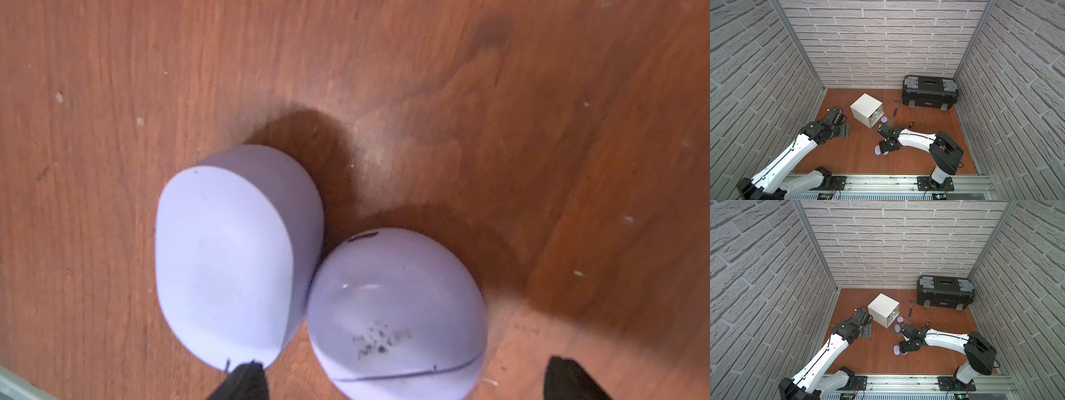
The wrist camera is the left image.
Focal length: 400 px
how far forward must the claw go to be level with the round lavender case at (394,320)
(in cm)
0.6cm
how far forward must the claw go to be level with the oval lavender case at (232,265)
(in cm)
1.4cm
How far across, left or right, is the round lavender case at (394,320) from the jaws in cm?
left by 0.4cm
